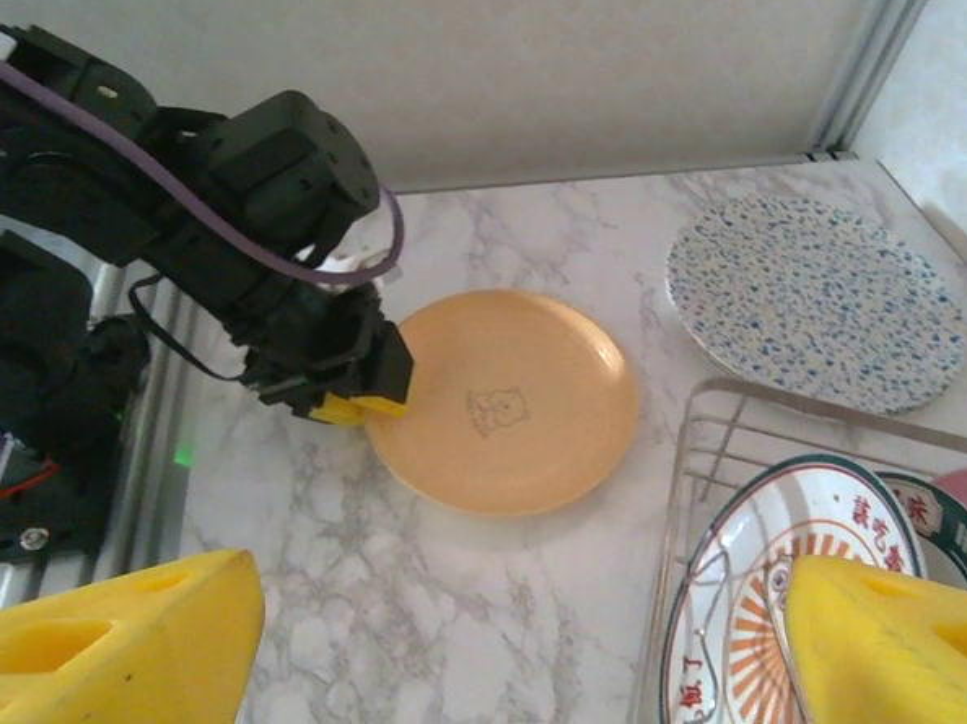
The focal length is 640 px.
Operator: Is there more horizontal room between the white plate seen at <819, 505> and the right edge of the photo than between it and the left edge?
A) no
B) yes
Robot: A)
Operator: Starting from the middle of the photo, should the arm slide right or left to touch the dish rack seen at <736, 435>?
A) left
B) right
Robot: B)
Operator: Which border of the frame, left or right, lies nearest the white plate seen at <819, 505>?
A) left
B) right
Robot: B)
